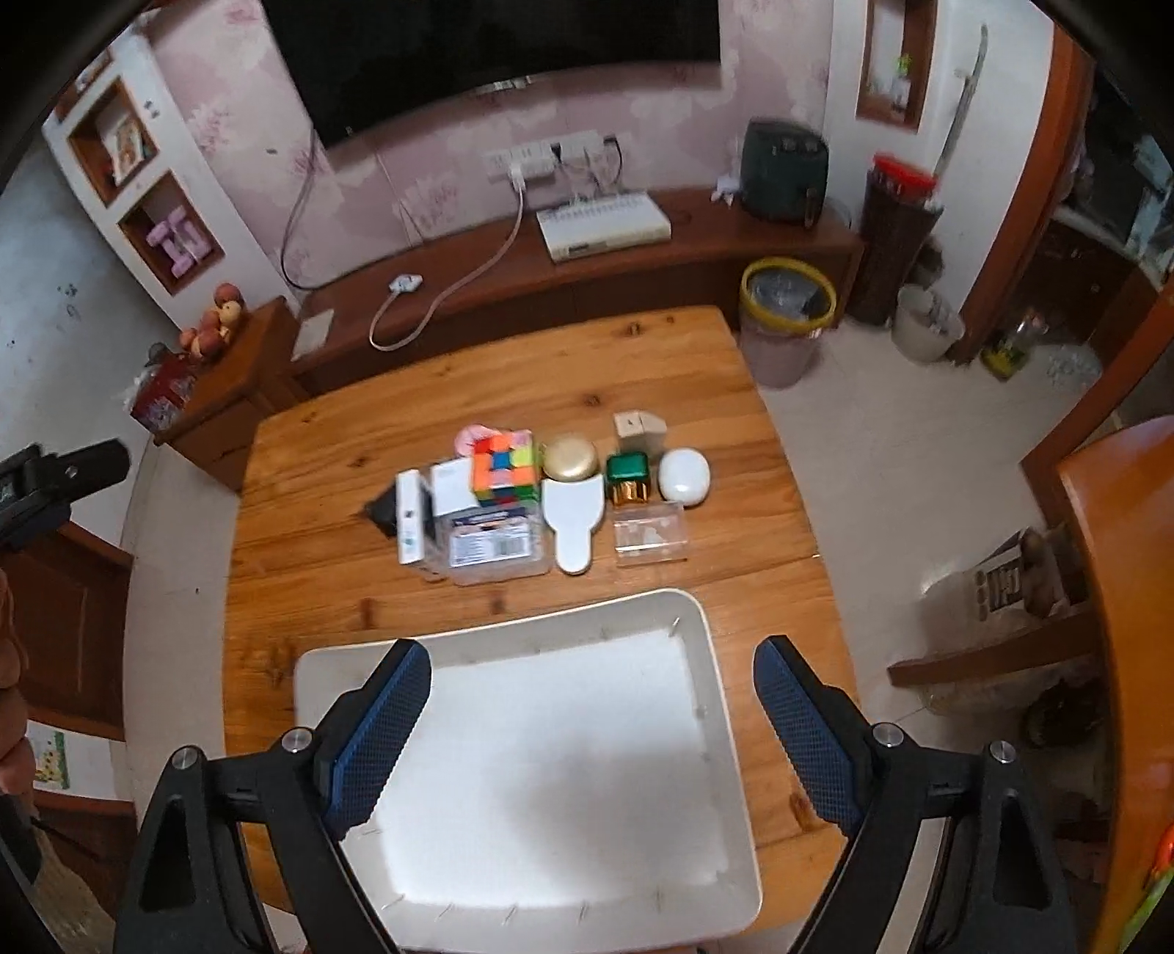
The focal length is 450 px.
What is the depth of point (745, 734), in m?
0.31
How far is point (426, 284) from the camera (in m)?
1.05
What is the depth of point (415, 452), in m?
0.46
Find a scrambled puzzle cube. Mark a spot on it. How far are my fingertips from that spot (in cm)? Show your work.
Where the fingertips would meet: at (597, 643), depth ≈ 12.9 cm
Scrambled puzzle cube: at (503, 459), depth ≈ 37.3 cm
Forward = object depth − fingertip depth = 37.3 − 12.9 = 24.4 cm
Right of the fingertips ≈ -7.7 cm
Down from the fingertips ≈ -8.6 cm
Straight-line distance = √(forward² + right² + down²) = √(24.4² + (-7.7)² + (-8.6)²) = 27.0 cm
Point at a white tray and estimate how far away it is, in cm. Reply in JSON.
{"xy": [564, 803], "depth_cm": 30.3}
